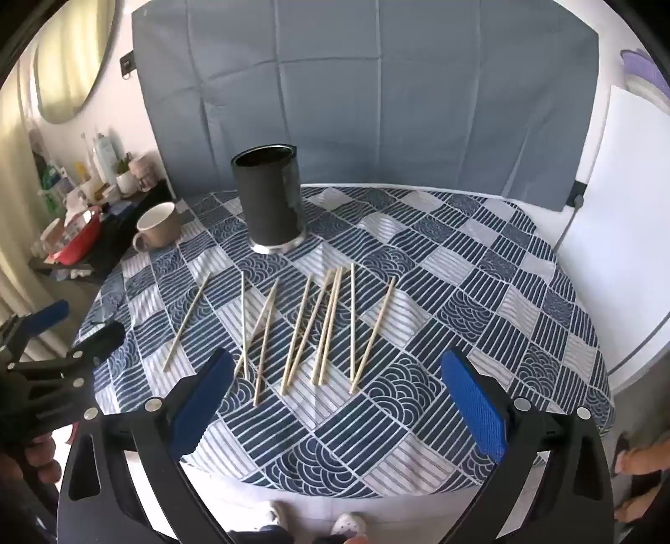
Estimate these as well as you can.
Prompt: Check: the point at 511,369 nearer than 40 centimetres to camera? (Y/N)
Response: Y

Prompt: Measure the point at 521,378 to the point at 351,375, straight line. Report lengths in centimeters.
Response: about 23.5 centimetres

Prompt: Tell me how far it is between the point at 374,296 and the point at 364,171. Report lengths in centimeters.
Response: about 34.0 centimetres

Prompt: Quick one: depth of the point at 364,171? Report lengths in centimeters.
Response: about 56.6 centimetres

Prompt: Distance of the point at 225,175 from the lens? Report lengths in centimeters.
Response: about 59.0 centimetres

